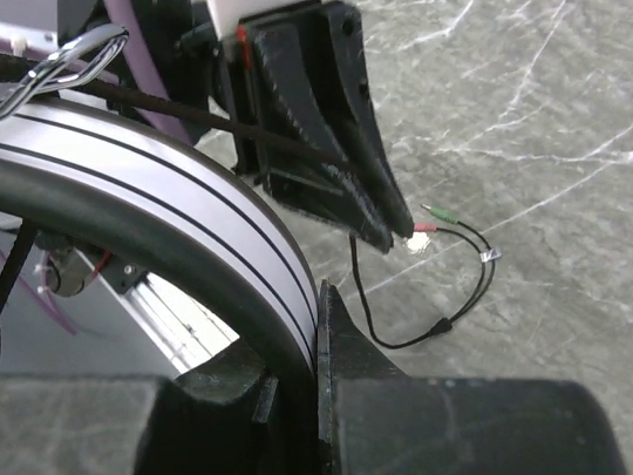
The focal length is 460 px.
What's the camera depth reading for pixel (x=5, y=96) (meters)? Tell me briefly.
About 0.078 m from the camera.
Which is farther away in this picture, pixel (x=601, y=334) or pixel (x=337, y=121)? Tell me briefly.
Pixel (x=601, y=334) is further away.
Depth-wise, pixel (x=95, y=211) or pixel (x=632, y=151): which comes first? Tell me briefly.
It looks like pixel (x=95, y=211) is nearer.
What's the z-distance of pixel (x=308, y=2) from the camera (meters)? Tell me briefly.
Around 0.236 m.
